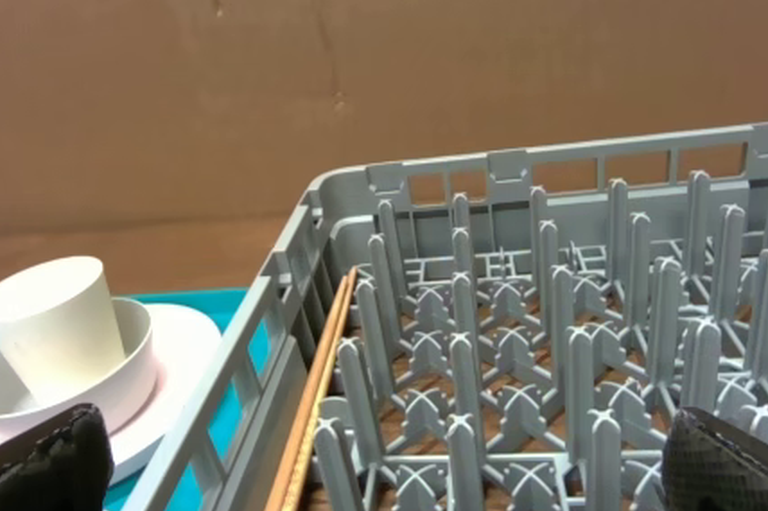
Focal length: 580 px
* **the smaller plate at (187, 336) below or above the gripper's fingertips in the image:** above
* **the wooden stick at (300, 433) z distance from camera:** 31.6 centimetres
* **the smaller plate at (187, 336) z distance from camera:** 42.6 centimetres
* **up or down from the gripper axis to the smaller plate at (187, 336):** down
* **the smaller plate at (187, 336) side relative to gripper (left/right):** left
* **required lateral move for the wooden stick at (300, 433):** left
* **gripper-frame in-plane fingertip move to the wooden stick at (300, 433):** left 4.7 centimetres; down 16.4 centimetres
